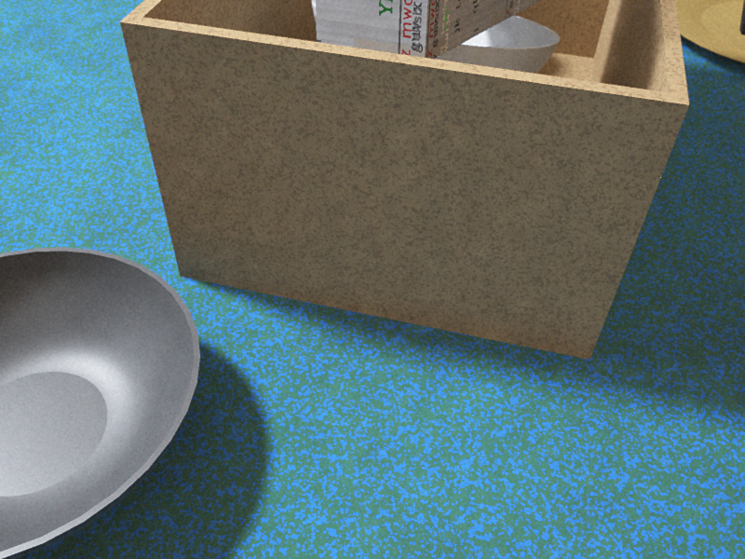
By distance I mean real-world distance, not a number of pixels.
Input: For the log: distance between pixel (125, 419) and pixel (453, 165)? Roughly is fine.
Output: That's roughly 216 millimetres.
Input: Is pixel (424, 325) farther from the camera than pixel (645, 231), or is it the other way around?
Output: That's pixel (645, 231).
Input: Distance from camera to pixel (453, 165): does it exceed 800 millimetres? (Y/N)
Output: N.
